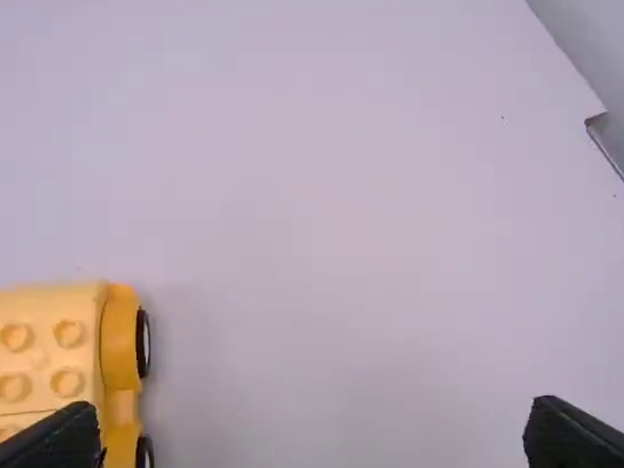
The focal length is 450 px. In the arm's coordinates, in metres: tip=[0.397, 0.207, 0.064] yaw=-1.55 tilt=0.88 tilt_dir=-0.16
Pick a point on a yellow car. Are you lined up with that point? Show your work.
Yellow car: pixel (47, 346)
Where the gripper would land if lowered straight down: (263, 440)
Gap right in the image: about -0.075 m
Gap up in the image: about 0.027 m
Image right, in the arm's axes = (cos(yaw), sin(yaw)) = (cos(-1.55), sin(-1.55)) = (0.021, -1.000)
Image up, in the arm's axes = (-sin(yaw), cos(yaw)) = (1.000, 0.021)
Move = gap right * image right + gap up * image up = -0.075 * (0.021, -1.000) + 0.027 * (1.000, 0.021) = (0.025, 0.076) m
Target = tip + move = (0.397, 0.207) + (0.025, 0.076) = (0.422, 0.283) m
Length of the move = sqrt(0.025^2 + 0.076^2) = 0.080 m
Lined up (within 0.02 m)? 0.080 >= 0.02, so no
